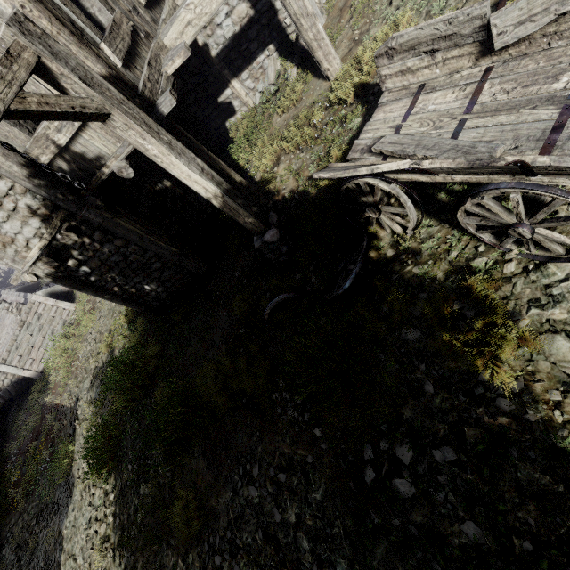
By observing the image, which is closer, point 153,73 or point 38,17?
point 38,17

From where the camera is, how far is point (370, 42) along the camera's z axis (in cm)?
588

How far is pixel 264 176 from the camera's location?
6992 millimetres

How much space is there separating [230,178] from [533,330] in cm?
503

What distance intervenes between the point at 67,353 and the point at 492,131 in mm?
17209

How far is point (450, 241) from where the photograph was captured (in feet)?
12.2

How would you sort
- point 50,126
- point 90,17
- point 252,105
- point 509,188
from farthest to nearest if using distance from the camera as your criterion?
point 252,105 > point 90,17 > point 50,126 > point 509,188

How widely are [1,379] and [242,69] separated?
18024mm

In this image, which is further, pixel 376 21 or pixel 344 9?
pixel 344 9

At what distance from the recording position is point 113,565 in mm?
6195

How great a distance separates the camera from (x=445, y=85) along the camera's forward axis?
3600 mm

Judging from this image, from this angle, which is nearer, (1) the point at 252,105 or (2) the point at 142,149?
(2) the point at 142,149

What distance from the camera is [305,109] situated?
6371 mm

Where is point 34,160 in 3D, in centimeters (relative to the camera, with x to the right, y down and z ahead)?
(-211, -104, 240)

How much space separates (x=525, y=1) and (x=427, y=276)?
280 centimetres

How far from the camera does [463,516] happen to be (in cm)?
290

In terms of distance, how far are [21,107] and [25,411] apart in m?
17.7

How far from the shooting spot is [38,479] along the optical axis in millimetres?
10797

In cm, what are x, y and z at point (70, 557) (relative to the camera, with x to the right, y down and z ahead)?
(-561, 715, 747)

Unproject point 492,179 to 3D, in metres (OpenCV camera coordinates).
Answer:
(2.07, -1.05, 2.84)

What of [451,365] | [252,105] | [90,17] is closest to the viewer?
[451,365]

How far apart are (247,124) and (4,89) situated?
7.01m

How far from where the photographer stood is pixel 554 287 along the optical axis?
9.64 feet
